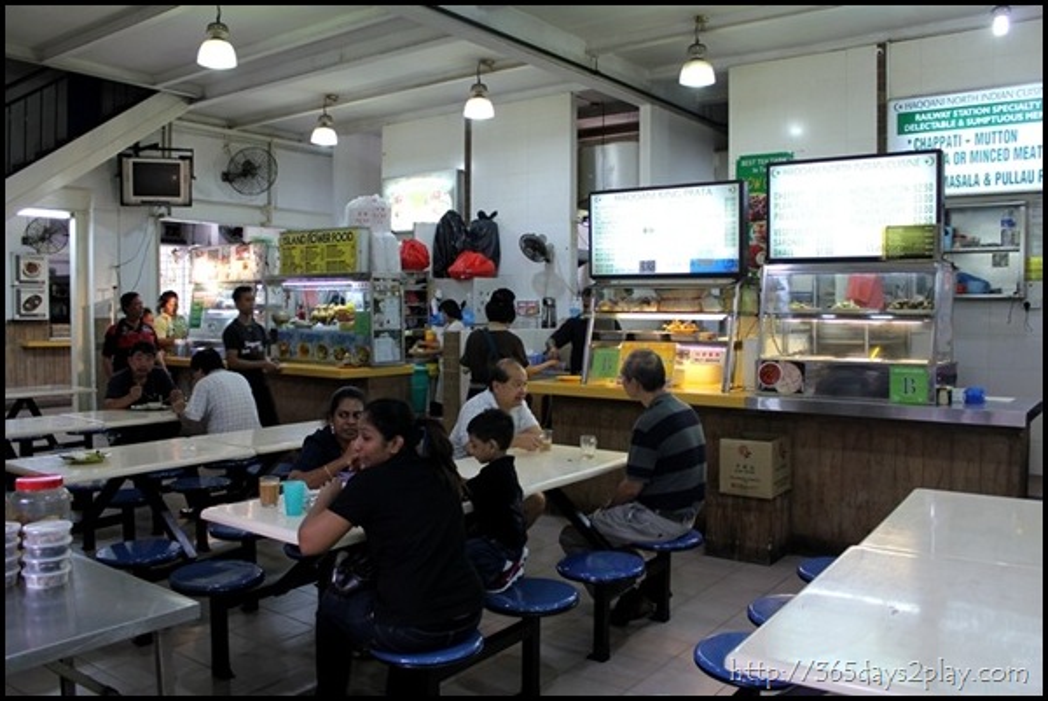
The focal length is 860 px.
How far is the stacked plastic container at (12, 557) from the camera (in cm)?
253.5
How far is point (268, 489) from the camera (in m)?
3.54
